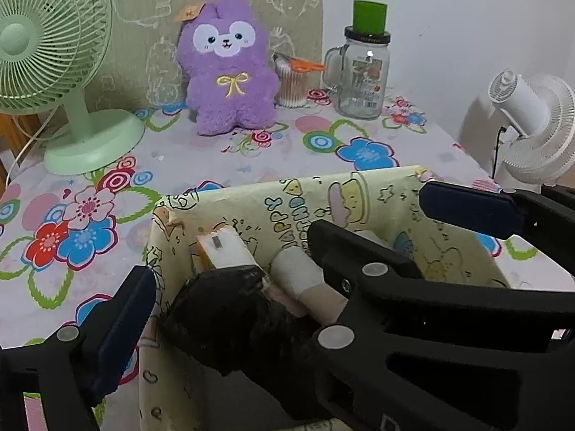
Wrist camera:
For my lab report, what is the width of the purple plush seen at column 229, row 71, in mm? 129 mm.
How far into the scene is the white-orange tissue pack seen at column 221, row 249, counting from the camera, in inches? 7.4 in.
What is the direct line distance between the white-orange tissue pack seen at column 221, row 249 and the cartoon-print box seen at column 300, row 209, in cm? 6.2 cm.
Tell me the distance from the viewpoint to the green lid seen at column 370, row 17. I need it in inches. 15.0 in.
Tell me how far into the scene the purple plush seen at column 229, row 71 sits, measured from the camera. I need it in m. 0.414 m.
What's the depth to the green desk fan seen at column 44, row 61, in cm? 26.3 cm.
